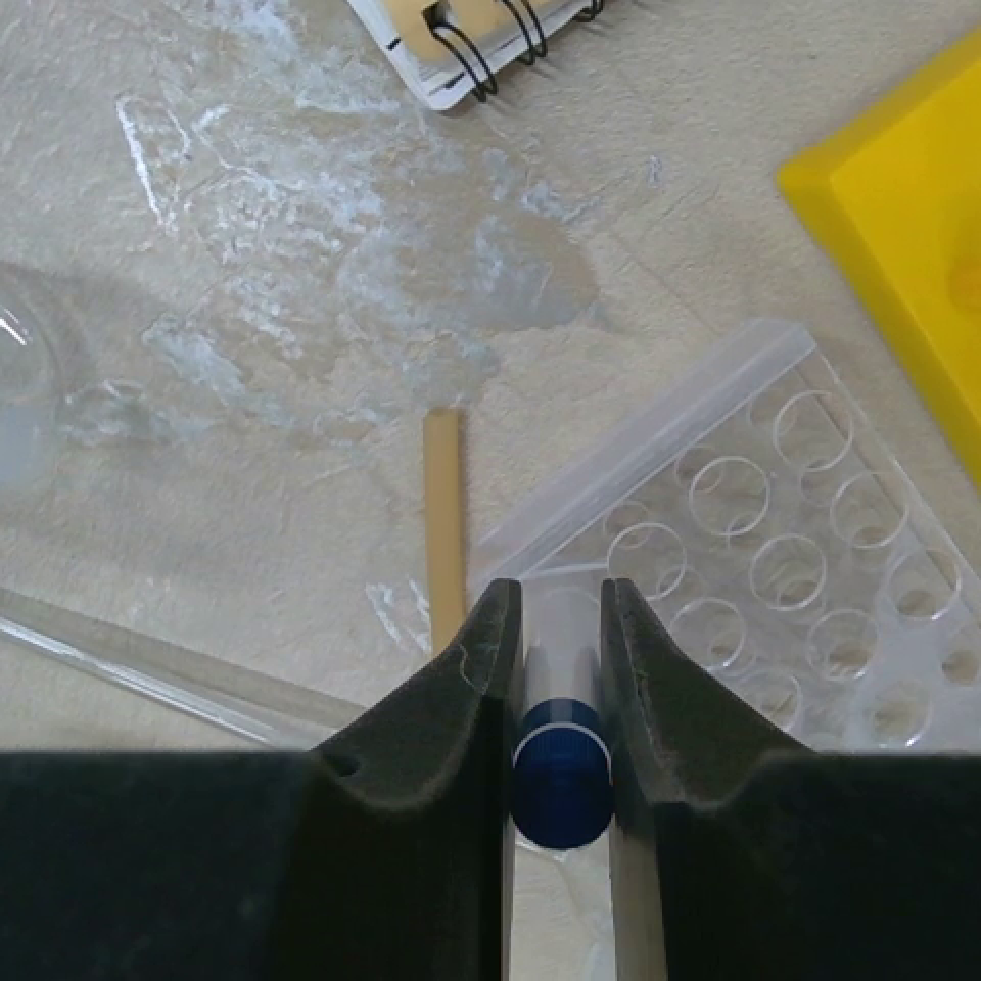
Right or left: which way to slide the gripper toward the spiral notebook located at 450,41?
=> Left.
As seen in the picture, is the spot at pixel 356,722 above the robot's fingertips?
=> No.
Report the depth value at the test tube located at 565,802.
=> Approx. 10.2 centimeters.
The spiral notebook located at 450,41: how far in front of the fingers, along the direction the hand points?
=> Approx. 8.2 centimeters.
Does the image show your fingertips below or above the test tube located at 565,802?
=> Above.
